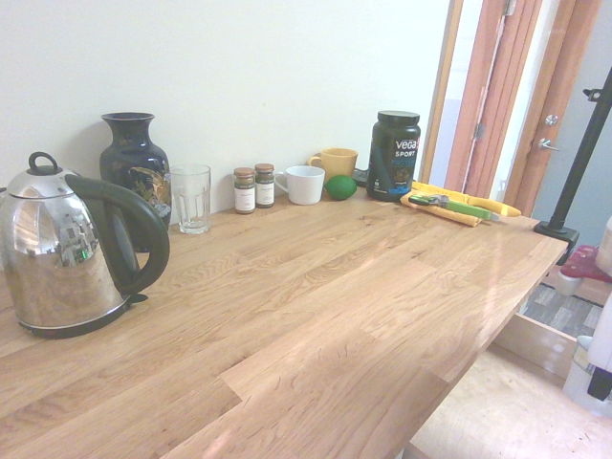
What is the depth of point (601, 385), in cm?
46.0
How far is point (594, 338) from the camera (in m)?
0.376
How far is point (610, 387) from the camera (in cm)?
45.3
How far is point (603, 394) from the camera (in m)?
0.463
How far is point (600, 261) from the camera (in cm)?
41.7
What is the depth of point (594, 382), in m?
0.465
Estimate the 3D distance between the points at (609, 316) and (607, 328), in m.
0.011
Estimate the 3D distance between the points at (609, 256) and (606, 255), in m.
0.004
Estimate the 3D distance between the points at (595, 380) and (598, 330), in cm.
14.2
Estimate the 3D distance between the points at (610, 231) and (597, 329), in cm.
10.9
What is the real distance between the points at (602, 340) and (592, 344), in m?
0.011
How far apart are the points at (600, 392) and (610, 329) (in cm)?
16.2
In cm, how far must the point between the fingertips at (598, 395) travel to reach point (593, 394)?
1.0
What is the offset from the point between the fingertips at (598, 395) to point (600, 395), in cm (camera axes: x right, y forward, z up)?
-0.5, -0.9, 0.4
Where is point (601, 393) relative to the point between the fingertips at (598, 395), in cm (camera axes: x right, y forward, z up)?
-0.5, -1.1, 0.8
